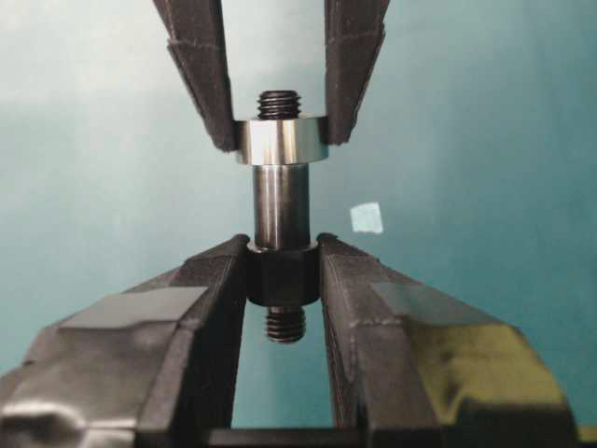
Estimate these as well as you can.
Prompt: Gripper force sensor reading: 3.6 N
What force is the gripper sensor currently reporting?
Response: The gripper force sensor is reporting 3.6 N.

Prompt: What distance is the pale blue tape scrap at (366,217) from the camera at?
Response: 9.3 inches.

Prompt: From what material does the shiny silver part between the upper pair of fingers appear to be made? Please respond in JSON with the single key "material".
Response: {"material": "metal"}

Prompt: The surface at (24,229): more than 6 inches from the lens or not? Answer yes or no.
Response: Yes.

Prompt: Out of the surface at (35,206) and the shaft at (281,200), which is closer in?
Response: The shaft at (281,200).

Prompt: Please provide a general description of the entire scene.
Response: Two pairs of dark gripper fingers, one at the top and one at the bottom, hold an upright assembly with threaded ends, a silver ring and a black collar. Behind it is a plain blue-green surface with a small pale square on it. A yellow patch is visible on the lower right finger.

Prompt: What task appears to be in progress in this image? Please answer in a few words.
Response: Assembling a ring and a threaded rod

